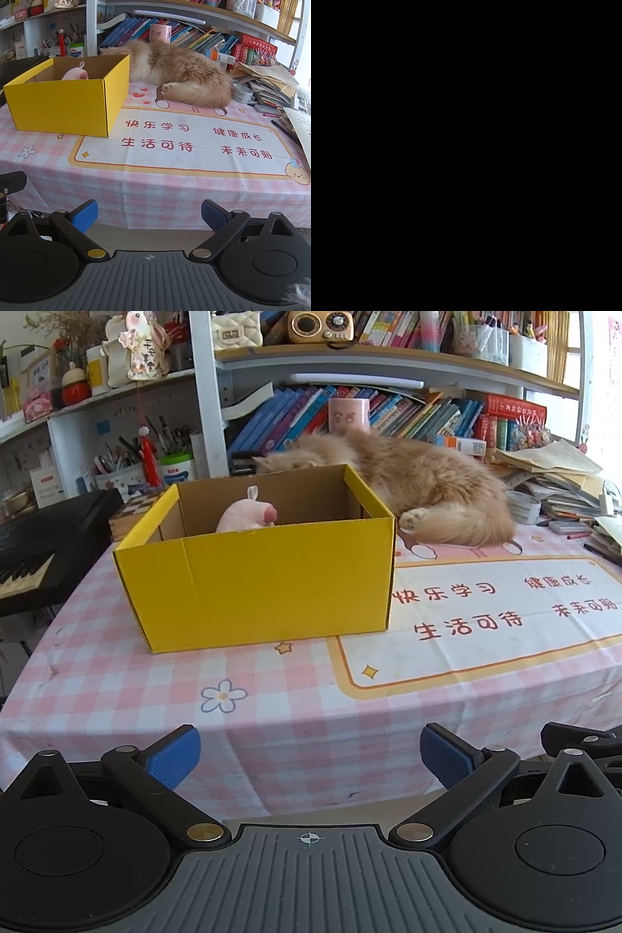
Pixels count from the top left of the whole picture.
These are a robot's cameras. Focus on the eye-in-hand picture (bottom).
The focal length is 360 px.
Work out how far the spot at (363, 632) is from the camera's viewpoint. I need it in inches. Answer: 13.4 inches.
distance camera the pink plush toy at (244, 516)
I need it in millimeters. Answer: The camera is 406 millimeters from the pink plush toy at (244, 516).
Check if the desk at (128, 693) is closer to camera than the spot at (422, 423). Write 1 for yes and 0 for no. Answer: 1
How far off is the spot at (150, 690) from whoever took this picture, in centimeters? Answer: The camera is 29.3 centimeters from the spot at (150, 690).
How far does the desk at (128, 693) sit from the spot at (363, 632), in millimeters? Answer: I get 228 millimeters.
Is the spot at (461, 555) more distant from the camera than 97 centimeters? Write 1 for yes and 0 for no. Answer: 0
